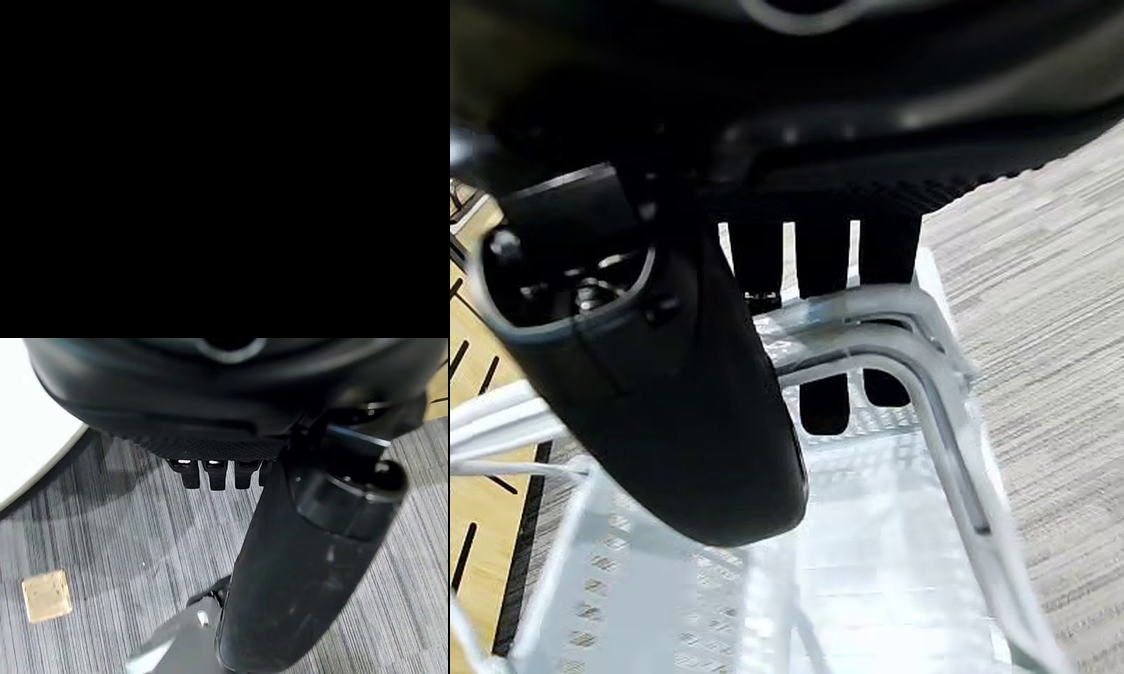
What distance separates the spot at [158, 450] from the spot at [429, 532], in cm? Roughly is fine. 85
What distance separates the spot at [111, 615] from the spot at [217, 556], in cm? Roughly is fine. 33
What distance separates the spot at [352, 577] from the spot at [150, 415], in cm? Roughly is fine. 6
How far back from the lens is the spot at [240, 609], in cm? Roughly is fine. 7
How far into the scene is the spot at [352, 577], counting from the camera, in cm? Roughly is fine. 5
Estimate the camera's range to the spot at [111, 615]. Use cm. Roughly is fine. 58
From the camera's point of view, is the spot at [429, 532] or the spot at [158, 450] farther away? spot at [429, 532]
